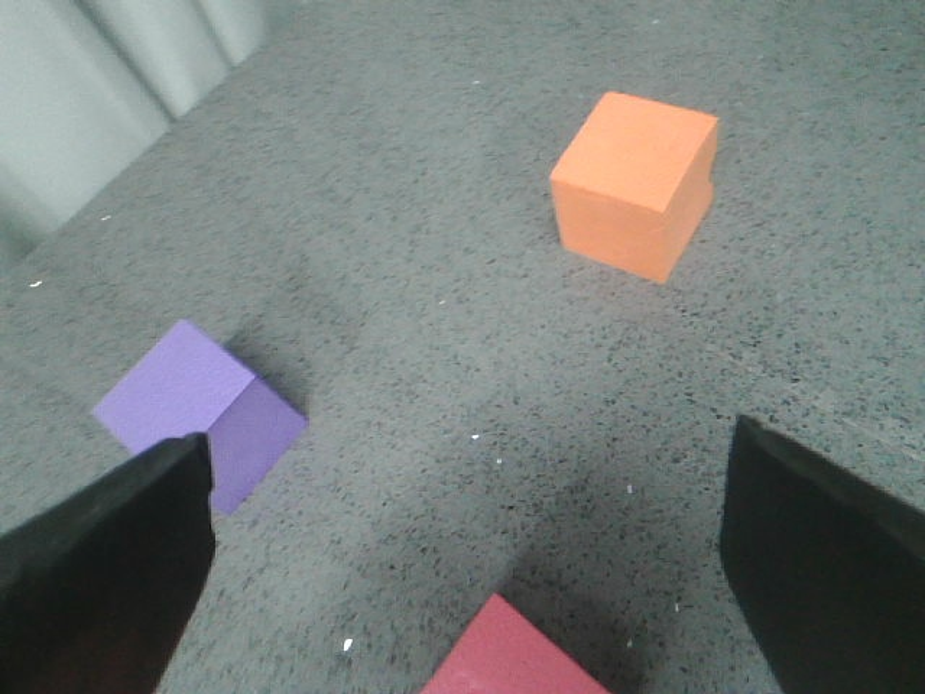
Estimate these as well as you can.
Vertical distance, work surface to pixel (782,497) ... 23.2 cm
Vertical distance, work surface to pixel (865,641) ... 24.2 cm
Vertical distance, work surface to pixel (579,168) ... 6.2 cm
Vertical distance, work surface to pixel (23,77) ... 9.4 cm
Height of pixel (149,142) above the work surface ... 0.0 cm
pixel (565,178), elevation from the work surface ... 6.2 cm
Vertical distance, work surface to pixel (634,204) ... 6.1 cm
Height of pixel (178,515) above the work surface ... 25.5 cm
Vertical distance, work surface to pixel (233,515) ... 0.0 cm
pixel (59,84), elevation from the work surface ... 7.7 cm
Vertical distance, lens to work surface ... 32.8 cm
